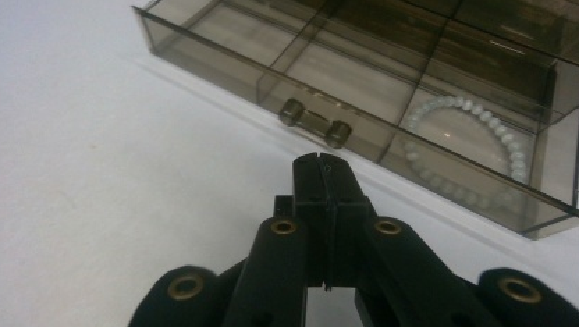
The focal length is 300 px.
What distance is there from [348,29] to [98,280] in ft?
0.65

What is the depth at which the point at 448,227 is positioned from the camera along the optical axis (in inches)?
5.53

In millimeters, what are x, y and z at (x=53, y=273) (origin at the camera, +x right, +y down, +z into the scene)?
(-93, 43, 117)

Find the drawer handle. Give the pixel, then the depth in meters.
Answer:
[315, 121], 0.147 meters

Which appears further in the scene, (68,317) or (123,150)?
(123,150)

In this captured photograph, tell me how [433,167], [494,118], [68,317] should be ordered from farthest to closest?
1. [494,118]
2. [433,167]
3. [68,317]

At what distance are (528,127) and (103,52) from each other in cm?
25.6

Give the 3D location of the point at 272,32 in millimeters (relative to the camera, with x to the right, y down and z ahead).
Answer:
(-12, -88, 203)

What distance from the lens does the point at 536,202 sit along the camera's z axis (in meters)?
0.12

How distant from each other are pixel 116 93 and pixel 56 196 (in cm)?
6.3

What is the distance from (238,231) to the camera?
0.433ft

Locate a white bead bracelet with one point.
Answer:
(473, 146)

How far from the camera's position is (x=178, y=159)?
0.486 feet

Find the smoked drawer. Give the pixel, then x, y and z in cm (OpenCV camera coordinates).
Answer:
[382,102], at (5.5, -3.6, 17.8)

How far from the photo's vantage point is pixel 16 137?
5.79 inches

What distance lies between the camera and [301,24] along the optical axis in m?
0.21

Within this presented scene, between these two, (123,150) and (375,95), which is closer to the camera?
(123,150)

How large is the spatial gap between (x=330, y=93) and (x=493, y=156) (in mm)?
95

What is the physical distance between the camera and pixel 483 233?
14.1 cm

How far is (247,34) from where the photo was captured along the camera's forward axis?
0.20 meters
